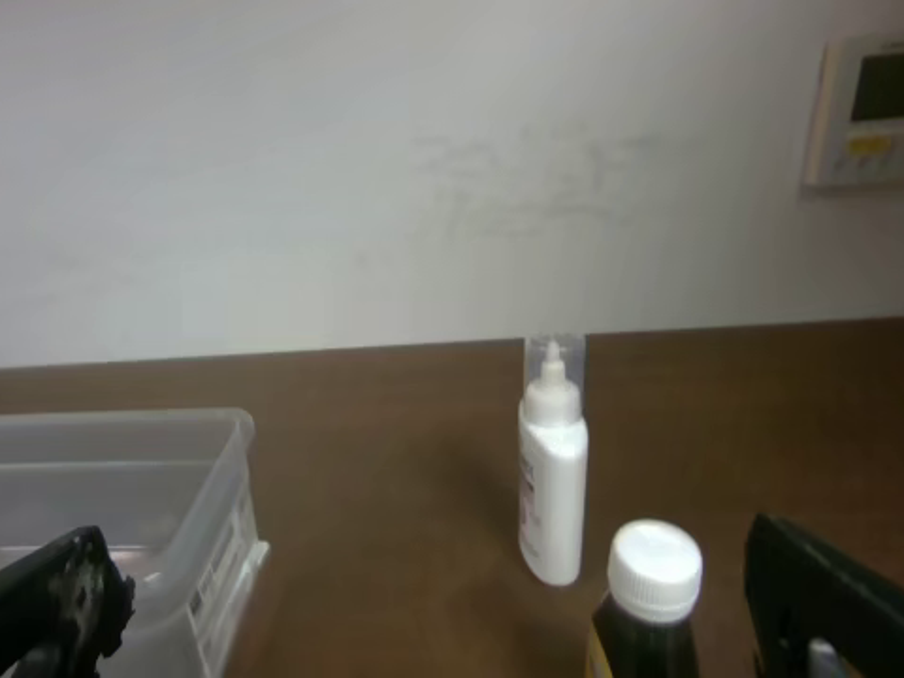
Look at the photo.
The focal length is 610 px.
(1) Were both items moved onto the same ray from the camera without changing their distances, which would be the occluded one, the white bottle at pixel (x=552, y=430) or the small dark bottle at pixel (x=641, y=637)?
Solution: the white bottle
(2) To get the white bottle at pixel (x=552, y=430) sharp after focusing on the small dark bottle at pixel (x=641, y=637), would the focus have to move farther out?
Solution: yes
